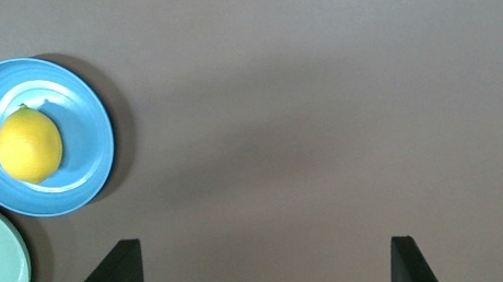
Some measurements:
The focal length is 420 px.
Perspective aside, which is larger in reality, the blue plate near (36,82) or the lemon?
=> blue plate
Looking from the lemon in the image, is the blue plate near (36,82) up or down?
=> up
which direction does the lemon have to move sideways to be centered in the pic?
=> right
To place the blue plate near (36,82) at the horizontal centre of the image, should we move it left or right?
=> right
